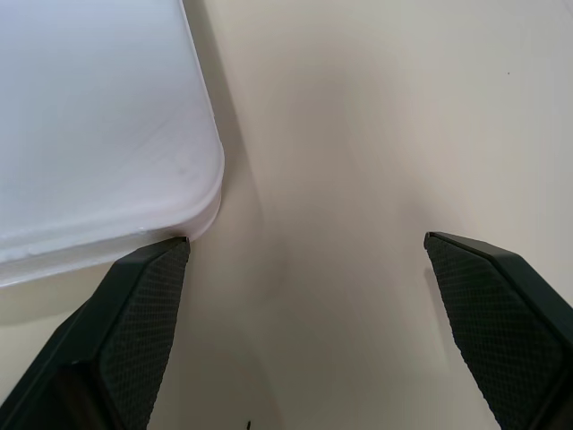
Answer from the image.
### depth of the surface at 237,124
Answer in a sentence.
The depth of the surface at 237,124 is 12.1 centimetres.

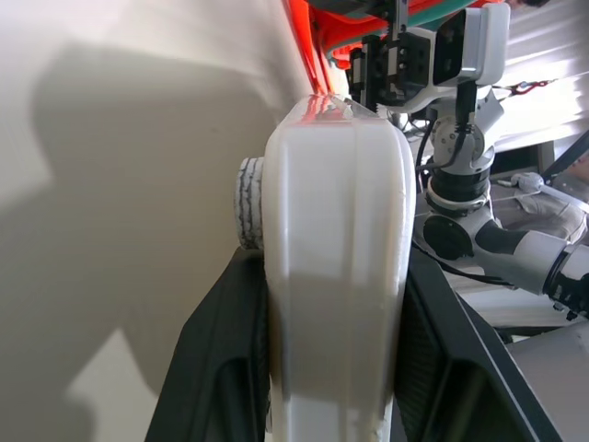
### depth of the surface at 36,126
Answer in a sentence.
The depth of the surface at 36,126 is 8.6 centimetres.

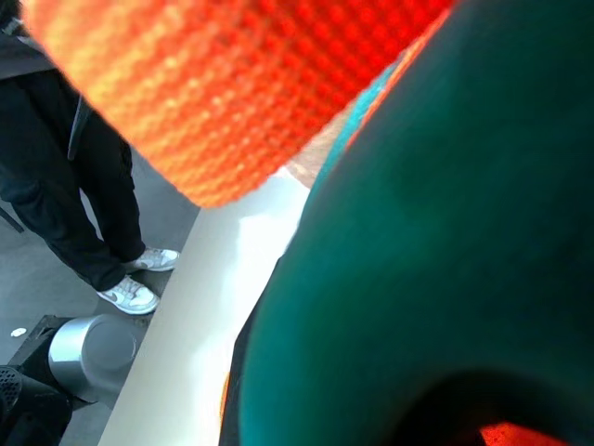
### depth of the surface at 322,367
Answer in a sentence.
The depth of the surface at 322,367 is 4.9 centimetres.

